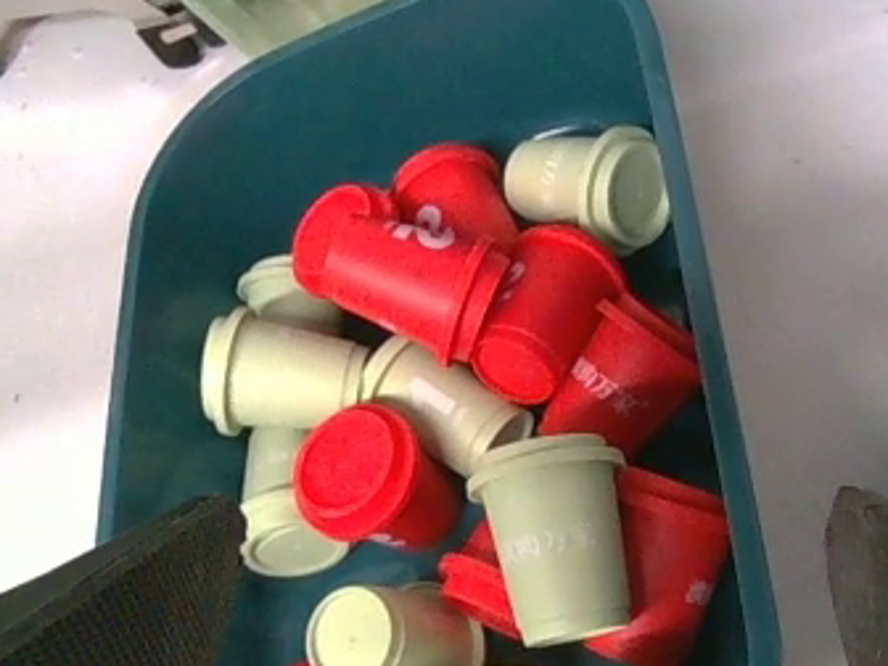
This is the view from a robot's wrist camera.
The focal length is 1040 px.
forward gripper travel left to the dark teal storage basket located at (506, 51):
0.19 metres.
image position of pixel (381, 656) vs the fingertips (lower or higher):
Lower.
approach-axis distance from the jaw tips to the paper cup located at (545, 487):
0.05 metres.
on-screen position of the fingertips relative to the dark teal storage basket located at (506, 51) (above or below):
Below.
